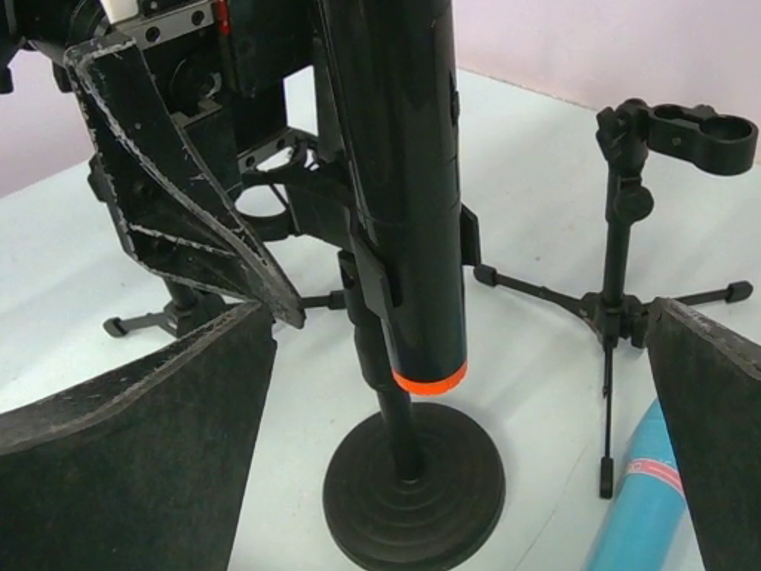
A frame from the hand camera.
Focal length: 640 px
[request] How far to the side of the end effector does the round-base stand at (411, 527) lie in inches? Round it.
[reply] left by 1
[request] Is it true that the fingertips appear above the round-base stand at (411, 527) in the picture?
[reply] yes
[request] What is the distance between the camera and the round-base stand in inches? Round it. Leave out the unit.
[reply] 14
